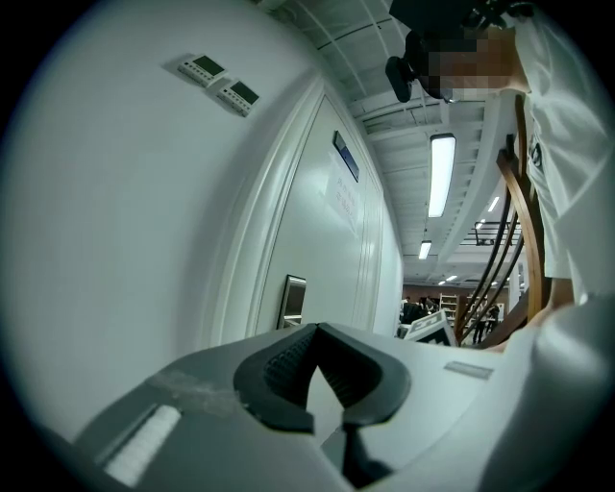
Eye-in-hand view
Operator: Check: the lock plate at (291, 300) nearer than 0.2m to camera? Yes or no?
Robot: No.
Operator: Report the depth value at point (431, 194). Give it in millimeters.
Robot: 1214mm.
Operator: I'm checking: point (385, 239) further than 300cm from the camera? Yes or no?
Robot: No.
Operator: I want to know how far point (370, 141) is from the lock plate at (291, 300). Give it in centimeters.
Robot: 131.5cm.
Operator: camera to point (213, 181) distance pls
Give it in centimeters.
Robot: 21.1cm.
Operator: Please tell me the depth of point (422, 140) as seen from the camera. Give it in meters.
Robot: 0.959m.
